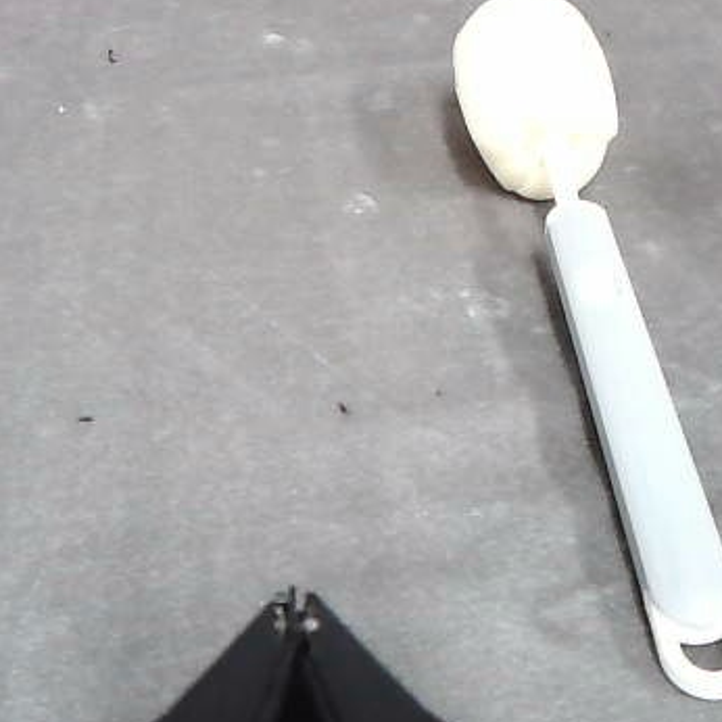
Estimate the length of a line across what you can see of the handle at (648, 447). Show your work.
True span ≈ 2.0 cm
Endpoints: (606, 461), (684, 436)
Span in pixels = √((684 - 606)² + (461 - 436)²) = 82 px
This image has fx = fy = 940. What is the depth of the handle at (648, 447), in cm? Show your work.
Distance = focal length · true span / span in pixels = 940 · 2.0 / 82 = 22.9 cm
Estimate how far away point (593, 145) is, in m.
0.337
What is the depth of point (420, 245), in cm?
33.1
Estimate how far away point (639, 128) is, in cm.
39.3
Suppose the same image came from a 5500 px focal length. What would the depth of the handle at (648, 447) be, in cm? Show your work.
Distance = focal length · true span / span in pixels = 5500 · 2.0 / 82 = 134.1 cm
